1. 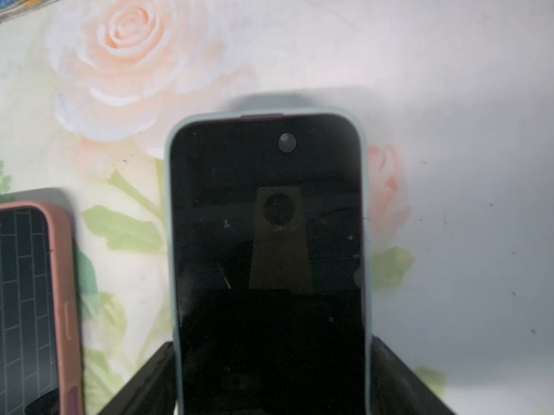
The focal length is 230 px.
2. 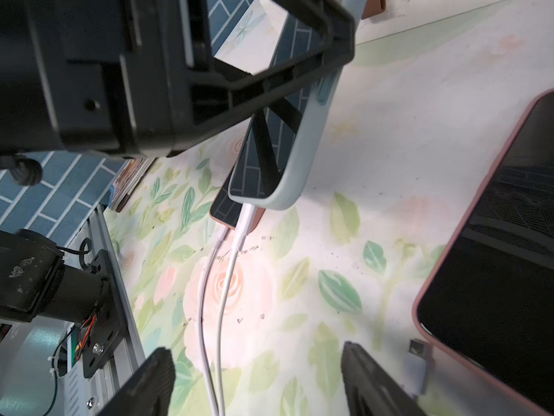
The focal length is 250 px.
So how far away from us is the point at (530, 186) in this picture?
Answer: 14.3 cm
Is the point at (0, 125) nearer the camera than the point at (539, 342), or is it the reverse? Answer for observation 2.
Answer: the point at (0, 125)
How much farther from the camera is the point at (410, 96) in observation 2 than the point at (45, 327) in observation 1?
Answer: 11.1 cm
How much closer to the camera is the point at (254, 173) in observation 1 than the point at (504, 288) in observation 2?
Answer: 4.8 cm
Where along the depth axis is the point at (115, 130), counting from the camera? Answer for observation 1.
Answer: 12.3 cm
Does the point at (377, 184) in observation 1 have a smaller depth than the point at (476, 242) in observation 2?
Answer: yes
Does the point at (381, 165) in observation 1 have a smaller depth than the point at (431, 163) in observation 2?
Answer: yes
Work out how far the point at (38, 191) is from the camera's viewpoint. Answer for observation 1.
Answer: 12.0 cm
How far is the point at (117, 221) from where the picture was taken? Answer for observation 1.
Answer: 11.8 cm
